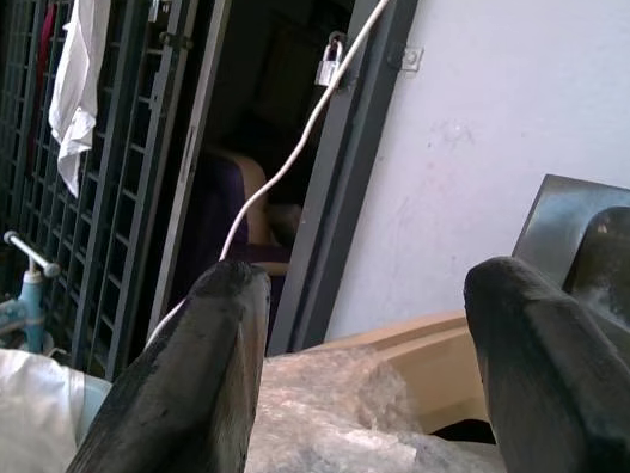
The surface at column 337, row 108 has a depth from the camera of 31.5 in.
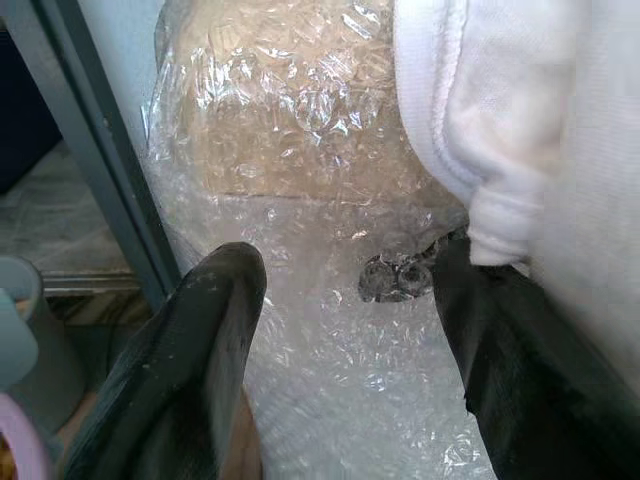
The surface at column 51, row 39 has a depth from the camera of 21.6 in.
